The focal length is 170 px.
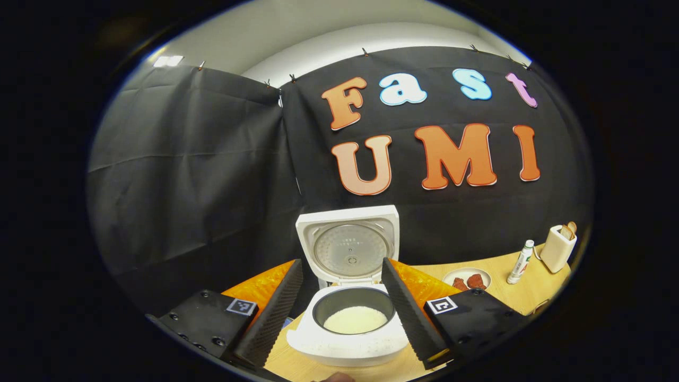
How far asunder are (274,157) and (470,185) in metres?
1.054

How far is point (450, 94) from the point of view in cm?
53.3

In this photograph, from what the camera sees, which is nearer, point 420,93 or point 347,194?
point 420,93

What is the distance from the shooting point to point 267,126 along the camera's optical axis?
0.929 meters

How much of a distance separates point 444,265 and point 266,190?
3.257ft

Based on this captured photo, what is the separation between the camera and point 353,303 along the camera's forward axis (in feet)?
1.366

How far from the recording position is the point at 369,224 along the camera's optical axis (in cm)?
35.2

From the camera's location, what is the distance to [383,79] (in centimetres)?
67.8

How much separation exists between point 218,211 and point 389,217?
0.635 m

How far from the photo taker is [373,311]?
1.264 ft

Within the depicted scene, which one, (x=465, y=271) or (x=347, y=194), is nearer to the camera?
(x=465, y=271)

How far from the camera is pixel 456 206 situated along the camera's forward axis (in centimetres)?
62.9

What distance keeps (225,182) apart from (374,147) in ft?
2.309

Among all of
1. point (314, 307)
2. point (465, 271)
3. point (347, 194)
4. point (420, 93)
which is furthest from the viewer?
point (347, 194)

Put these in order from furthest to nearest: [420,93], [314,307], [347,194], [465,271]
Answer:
[347,194], [420,93], [465,271], [314,307]

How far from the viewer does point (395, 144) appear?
71.9 centimetres

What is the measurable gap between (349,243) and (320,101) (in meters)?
0.959

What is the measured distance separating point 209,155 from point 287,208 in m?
0.577

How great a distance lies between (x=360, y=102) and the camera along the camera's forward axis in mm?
773

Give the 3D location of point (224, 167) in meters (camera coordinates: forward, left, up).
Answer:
(0.614, 0.507, 0.127)

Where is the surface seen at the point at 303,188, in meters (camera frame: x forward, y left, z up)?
(1.103, 0.237, 0.032)

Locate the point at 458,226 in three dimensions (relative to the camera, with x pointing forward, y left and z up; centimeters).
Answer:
(63.4, -55.5, -17.7)
